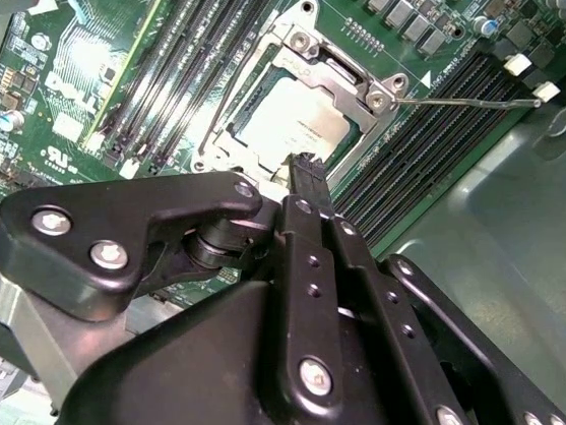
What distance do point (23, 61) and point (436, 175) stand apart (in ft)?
0.701

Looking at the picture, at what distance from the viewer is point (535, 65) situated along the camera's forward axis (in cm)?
17.4

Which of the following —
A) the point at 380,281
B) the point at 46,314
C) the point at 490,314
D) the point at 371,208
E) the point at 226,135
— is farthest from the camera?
the point at 371,208

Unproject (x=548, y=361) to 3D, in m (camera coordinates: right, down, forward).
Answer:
(0.090, 0.050, 0.139)

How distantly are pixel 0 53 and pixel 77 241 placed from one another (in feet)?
0.553

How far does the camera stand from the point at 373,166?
21.1 cm

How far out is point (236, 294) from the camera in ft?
0.277

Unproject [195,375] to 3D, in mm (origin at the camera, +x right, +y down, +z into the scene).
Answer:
(-14, 26, 63)

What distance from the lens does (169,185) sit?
0.099 m

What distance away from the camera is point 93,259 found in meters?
0.068

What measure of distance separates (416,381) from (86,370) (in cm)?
5.5

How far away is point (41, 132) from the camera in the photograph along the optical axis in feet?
0.663

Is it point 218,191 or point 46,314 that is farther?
point 218,191

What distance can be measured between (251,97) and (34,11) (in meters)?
0.105

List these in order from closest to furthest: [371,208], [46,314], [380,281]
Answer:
[46,314], [380,281], [371,208]

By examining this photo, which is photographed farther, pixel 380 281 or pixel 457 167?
pixel 457 167

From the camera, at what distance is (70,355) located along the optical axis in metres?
0.063

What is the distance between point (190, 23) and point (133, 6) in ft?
0.087

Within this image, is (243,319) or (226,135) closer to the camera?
(243,319)

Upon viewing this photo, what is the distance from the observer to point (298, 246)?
0.323ft

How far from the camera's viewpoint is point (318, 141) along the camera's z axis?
19.9 cm

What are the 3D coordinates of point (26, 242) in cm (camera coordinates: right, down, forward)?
(-4.3, 0.5, 6.5)
